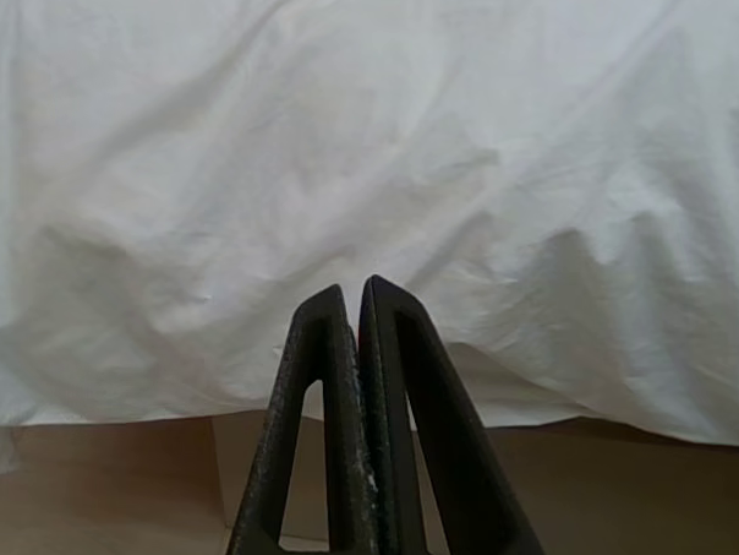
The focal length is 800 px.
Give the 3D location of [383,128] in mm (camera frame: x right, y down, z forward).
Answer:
(7, -91, 508)

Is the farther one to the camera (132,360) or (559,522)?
(559,522)

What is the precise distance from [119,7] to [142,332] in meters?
0.219

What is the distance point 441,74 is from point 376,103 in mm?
43

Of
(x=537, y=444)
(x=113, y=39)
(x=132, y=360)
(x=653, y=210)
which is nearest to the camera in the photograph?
(x=653, y=210)

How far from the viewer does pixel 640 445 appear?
75.0cm

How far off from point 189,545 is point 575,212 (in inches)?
24.30

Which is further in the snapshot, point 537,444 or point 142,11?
point 537,444

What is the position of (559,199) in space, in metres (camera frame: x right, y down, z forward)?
(0.107, -0.044, 0.481)

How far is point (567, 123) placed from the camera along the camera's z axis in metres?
0.487

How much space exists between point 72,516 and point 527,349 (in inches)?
24.60

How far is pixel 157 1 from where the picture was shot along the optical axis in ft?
1.778

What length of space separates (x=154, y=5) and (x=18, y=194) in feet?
0.510

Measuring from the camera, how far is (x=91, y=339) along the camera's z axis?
0.566m

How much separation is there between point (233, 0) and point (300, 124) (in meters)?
0.101

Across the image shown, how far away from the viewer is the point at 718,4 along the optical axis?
498 mm

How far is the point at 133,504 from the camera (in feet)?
3.020

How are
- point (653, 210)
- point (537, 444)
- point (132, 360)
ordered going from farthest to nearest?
point (537, 444), point (132, 360), point (653, 210)

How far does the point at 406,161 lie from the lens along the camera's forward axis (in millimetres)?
501

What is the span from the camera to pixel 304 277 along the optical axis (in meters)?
0.514

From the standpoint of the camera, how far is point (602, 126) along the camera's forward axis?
48.5 cm

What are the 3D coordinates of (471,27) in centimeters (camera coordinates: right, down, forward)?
(6.1, -15.4, 52.3)
